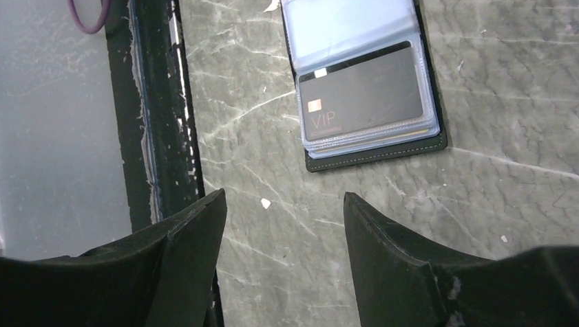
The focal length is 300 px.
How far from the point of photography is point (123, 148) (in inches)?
14.35

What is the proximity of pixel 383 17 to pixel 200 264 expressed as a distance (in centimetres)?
19.5

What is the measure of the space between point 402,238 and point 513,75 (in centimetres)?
16.4

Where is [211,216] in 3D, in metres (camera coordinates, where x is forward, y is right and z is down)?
(0.122, -0.032, 0.022)

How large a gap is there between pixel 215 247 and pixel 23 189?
0.56m

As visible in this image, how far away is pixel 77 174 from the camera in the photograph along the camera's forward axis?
420 mm

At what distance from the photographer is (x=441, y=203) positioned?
0.21 m

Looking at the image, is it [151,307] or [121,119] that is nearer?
[151,307]

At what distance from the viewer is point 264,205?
0.904ft

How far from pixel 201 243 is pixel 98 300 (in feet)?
0.18

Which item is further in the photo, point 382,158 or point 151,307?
point 382,158

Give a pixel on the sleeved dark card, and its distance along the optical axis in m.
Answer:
[365, 91], 0.210 m

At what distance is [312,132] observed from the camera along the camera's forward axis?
0.23m

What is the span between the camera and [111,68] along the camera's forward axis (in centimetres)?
37.0

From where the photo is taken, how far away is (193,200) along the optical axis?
31.8 cm

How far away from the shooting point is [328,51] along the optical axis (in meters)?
0.23

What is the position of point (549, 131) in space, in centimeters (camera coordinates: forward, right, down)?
(17.5, 15.7, -1.9)

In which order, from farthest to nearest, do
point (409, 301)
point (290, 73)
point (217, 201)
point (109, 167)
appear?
point (109, 167) → point (290, 73) → point (217, 201) → point (409, 301)
